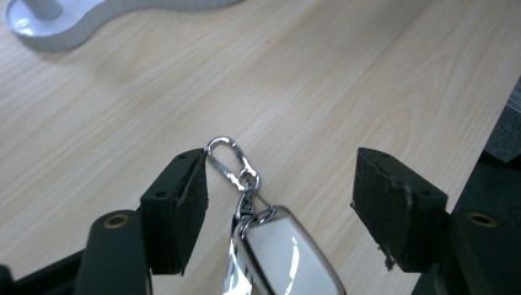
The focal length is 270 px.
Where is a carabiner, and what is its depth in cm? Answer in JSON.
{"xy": [246, 181], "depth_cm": 17.8}
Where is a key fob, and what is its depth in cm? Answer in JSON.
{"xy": [283, 264], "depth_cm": 14.4}
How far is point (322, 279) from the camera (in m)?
0.146
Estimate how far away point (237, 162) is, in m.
0.183
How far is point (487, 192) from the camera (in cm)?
29.5
